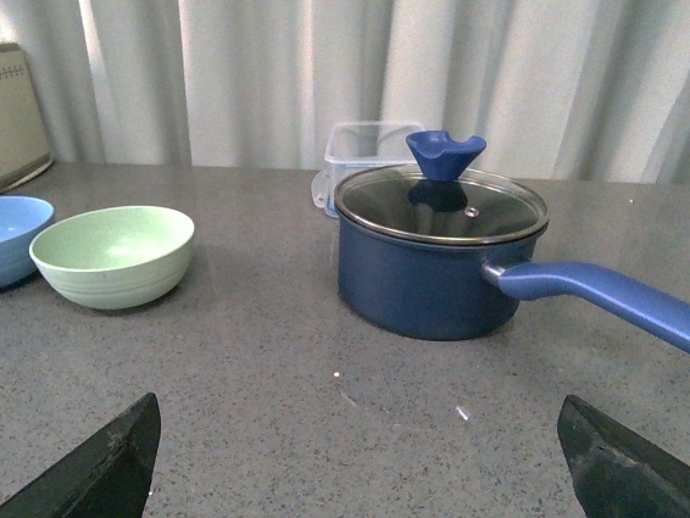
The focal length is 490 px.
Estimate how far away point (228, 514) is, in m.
0.249
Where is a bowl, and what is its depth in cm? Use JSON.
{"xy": [112, 256], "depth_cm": 46.3}
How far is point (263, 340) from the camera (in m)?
0.378
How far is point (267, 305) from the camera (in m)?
0.422
